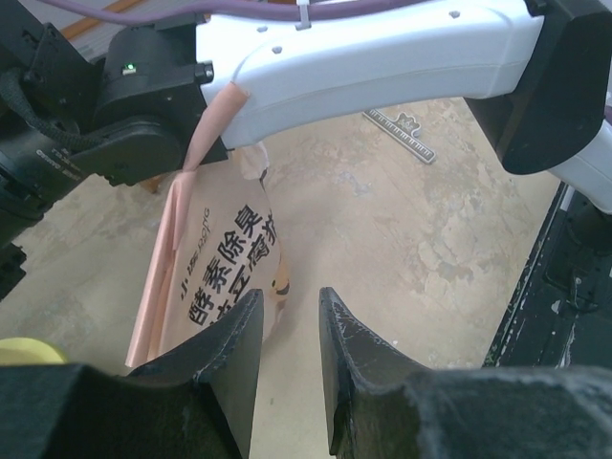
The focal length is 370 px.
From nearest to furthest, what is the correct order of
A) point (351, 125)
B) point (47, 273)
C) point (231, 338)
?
point (231, 338) < point (47, 273) < point (351, 125)

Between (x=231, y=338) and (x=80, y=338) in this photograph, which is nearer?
(x=231, y=338)

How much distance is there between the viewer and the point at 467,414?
3.2 cm

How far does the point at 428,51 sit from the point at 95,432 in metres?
0.216

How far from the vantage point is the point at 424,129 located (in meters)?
0.630

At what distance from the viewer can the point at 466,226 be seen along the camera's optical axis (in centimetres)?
53.0

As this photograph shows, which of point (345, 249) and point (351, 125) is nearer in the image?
point (345, 249)

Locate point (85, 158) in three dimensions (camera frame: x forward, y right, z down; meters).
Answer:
(0.196, -0.120, -0.040)

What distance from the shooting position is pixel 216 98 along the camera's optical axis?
19.5 centimetres

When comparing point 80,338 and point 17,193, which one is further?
point 80,338

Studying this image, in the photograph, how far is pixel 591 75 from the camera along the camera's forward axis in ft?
0.667

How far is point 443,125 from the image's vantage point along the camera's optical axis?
63.4 cm

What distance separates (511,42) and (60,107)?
0.239m

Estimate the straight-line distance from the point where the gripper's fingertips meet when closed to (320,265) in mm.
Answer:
351

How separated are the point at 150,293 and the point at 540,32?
0.251m

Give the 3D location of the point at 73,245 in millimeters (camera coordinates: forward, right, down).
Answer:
(511, -330, 17)

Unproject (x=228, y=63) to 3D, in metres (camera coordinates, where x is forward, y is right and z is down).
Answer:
(0.191, -0.043, -0.087)

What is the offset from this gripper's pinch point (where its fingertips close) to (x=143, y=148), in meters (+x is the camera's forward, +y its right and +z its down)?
(0.049, -0.081, -0.070)

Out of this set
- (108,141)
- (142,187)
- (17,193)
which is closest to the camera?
(108,141)

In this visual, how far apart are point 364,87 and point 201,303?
0.603 ft

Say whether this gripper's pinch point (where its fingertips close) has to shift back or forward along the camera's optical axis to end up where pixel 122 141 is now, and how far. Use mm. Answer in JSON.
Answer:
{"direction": "forward", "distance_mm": 42}

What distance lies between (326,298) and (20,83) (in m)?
0.182

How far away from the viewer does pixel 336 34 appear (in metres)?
0.191

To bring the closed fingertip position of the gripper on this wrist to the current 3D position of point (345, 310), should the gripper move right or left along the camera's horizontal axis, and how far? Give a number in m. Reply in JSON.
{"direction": "right", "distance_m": 0.019}

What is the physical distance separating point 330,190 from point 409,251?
14.8 centimetres

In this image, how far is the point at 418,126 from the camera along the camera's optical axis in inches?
24.13

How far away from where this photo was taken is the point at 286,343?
445 mm
